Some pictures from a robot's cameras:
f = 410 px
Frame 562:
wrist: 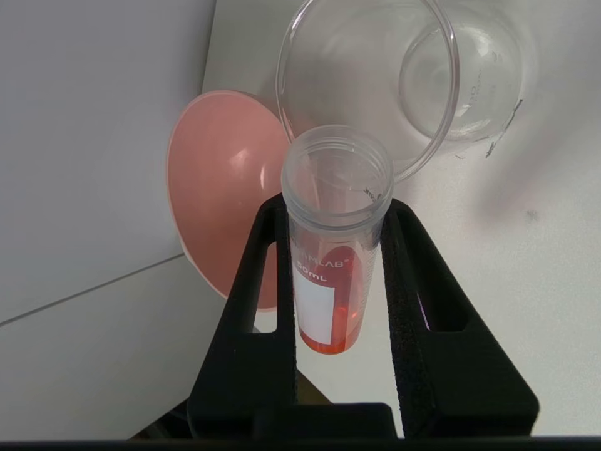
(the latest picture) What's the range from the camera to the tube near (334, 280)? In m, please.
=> Around 0.128 metres.
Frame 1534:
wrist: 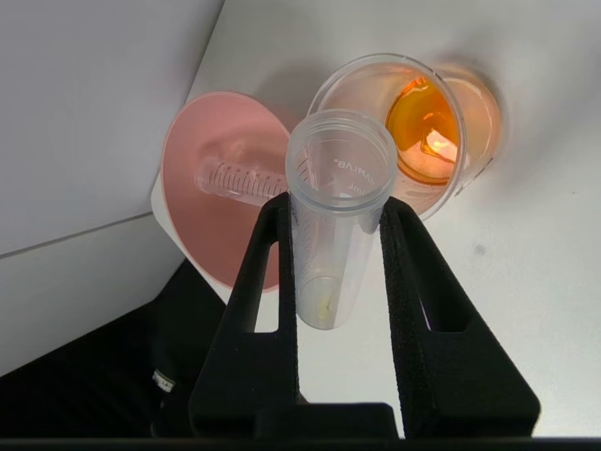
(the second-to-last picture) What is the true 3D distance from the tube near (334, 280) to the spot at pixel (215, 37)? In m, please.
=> Around 0.291 metres.
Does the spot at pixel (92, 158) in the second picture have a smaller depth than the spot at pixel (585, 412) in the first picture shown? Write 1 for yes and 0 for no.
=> 0
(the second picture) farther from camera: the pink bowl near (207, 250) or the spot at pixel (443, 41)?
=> The pink bowl near (207, 250).
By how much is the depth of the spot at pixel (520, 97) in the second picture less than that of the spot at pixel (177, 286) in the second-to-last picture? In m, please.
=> 0.286 metres.
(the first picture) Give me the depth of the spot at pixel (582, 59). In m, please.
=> Around 0.189 metres.
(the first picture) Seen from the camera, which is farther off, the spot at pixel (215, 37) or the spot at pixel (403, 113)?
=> The spot at pixel (215, 37).
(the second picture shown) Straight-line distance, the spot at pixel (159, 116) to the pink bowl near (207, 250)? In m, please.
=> Around 0.147 metres.
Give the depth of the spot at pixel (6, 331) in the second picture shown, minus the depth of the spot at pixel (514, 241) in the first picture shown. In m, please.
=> 0.228 metres.
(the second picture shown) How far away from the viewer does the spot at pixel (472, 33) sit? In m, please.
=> Around 0.244 metres.
